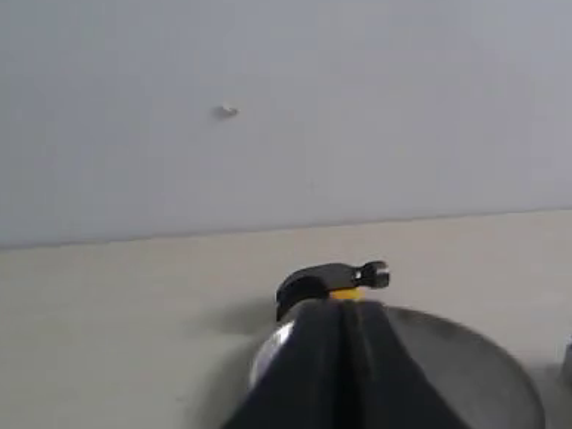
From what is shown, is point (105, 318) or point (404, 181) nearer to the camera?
point (105, 318)

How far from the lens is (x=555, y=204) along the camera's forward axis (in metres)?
0.821

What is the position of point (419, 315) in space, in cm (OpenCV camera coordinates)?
(10.6, 8.1, 58.2)

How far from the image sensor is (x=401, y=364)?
0.310 feet

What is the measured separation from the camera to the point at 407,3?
0.671 metres

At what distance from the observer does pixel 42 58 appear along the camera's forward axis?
0.620 meters

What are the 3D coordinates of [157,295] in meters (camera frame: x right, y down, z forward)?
(-0.106, 0.066, 0.620)

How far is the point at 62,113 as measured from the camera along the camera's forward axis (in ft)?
2.116

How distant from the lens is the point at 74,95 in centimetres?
64.1

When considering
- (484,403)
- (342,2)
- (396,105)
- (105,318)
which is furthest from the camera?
(396,105)

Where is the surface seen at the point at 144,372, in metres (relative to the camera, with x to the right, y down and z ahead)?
(-0.098, 0.109, 0.528)

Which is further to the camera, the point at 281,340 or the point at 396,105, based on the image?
the point at 396,105

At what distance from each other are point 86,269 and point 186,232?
11.0 cm

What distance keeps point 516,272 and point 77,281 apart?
15.41 inches

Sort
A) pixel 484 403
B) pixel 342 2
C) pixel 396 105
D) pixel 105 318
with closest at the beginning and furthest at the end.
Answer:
pixel 484 403 → pixel 105 318 → pixel 342 2 → pixel 396 105

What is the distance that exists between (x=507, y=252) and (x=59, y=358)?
42.0 cm

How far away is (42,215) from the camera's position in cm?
68.4

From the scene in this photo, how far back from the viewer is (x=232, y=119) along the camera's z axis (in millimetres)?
683

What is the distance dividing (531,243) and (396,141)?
0.172 meters

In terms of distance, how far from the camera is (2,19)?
59.9 cm

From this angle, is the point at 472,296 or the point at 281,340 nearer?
the point at 281,340

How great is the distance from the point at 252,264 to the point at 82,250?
0.506 ft

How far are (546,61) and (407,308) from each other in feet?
1.032
